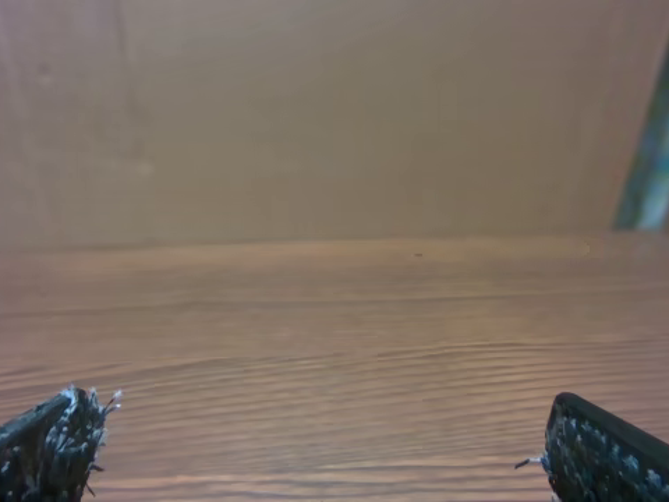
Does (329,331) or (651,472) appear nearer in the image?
(651,472)

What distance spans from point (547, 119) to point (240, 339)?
1.599ft

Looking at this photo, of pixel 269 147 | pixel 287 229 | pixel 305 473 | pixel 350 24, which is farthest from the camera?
pixel 287 229

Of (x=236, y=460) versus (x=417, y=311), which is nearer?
(x=236, y=460)

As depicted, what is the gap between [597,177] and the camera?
64.6cm

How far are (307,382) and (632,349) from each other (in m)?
0.301

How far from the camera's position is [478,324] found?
0.454 meters

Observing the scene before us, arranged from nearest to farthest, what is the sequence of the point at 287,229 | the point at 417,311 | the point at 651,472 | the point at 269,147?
the point at 651,472, the point at 417,311, the point at 269,147, the point at 287,229

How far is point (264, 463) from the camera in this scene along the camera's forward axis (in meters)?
0.304

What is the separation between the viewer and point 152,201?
60.0cm

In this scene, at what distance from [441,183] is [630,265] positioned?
10.19 inches

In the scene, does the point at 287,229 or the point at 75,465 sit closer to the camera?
the point at 75,465

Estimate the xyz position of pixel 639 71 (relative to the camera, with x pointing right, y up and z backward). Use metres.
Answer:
(0.397, 0.233, -0.587)

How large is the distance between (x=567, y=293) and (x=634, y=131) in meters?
0.284

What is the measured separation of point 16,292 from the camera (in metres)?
0.506

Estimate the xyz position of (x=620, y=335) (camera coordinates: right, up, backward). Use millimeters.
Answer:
(277, -82, -437)

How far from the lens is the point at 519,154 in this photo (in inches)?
24.44

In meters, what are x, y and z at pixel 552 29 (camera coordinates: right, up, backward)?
(0.269, 0.273, -0.555)

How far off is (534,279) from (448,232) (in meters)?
0.155

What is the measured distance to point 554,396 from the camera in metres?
0.361

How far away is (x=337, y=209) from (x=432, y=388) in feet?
1.047

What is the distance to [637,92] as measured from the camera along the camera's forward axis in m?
0.599

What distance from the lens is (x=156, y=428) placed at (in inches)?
13.02
